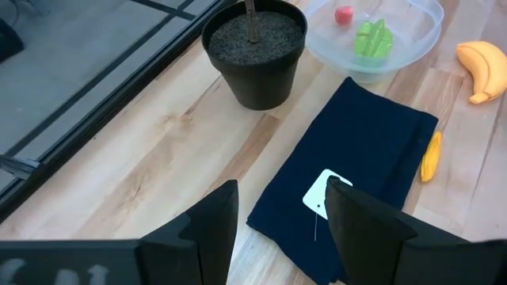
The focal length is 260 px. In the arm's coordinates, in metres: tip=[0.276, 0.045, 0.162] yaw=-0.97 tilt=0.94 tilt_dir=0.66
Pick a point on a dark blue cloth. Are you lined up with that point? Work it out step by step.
Dark blue cloth: pixel (367, 138)
Going straight down, the gripper lands at: (280, 261)
Offset right in the picture ≈ 0.108 m
Offset up in the picture ≈ 0.129 m
Picture right, in the arm's axes = (cos(yaw), sin(yaw)) = (cos(-0.97), sin(-0.97)) = (0.565, -0.825)
Picture up, in the arm's axes = (-sin(yaw), cos(yaw)) = (0.825, 0.565)
Move = offset right × picture right + offset up × picture up = 0.108 × (0.565, -0.825) + 0.129 × (0.825, 0.565) = (0.167, -0.016) m
New position = tip + move = (0.276, 0.045) + (0.167, -0.016) = (0.443, 0.029) m
Distance to move = √(0.167² + (-0.016)²) = 0.168 m
Lined up (within 0.02 m)? 0.168 ≥ 0.02, so no
